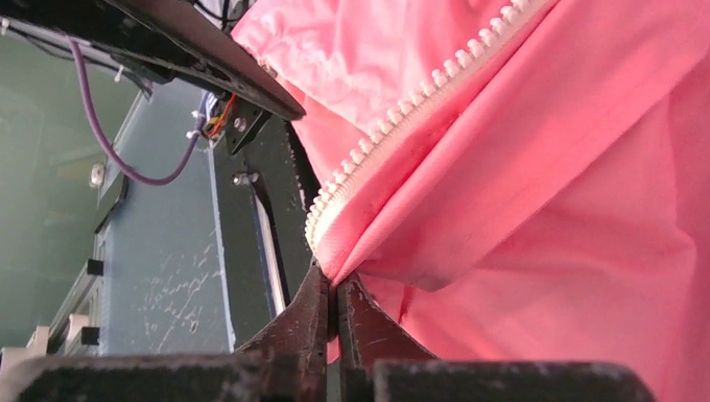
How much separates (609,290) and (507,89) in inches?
4.00

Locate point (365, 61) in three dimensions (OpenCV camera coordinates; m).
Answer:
(0.007, -0.098, 0.319)

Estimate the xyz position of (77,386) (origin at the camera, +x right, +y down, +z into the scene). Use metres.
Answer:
(-0.020, 0.013, 0.031)

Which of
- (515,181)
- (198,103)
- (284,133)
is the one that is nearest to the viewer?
(515,181)

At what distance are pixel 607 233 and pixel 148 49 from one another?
0.179m

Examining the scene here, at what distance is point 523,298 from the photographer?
19.1 centimetres

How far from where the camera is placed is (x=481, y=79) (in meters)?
0.118

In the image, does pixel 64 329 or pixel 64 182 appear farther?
pixel 64 182

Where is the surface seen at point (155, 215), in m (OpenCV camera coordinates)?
(-0.269, 0.020, 0.592)

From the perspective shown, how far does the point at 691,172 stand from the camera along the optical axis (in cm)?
16.9

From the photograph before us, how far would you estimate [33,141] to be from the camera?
1.078 m

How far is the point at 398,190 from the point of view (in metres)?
0.121

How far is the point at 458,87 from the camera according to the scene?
0.117 meters

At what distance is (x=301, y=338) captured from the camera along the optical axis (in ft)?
0.279

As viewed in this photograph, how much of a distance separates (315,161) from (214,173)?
19.9 centimetres

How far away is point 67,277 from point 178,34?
1.662 m

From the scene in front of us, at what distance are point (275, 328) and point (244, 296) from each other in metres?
0.292

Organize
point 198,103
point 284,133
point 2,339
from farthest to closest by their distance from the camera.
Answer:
point 2,339
point 198,103
point 284,133

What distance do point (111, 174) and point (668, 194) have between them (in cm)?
90.8

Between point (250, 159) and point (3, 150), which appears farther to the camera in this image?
point (3, 150)

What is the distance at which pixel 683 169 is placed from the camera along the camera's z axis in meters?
0.170

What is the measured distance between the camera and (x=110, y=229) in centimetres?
75.4

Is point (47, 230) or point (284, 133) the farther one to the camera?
point (47, 230)
